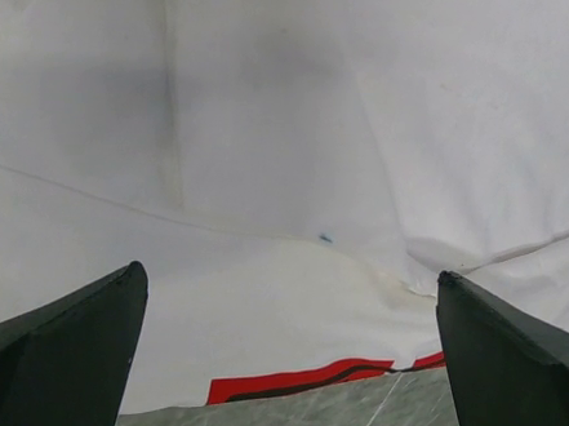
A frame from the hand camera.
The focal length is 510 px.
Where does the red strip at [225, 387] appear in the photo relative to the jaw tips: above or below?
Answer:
below
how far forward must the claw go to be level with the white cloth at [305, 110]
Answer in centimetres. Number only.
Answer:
11.4
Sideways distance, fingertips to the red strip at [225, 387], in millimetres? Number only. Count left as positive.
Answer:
46
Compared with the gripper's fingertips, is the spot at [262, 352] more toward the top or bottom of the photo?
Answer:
bottom
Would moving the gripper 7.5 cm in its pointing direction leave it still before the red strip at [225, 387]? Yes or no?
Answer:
no
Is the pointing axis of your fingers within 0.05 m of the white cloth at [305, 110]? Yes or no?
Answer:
yes
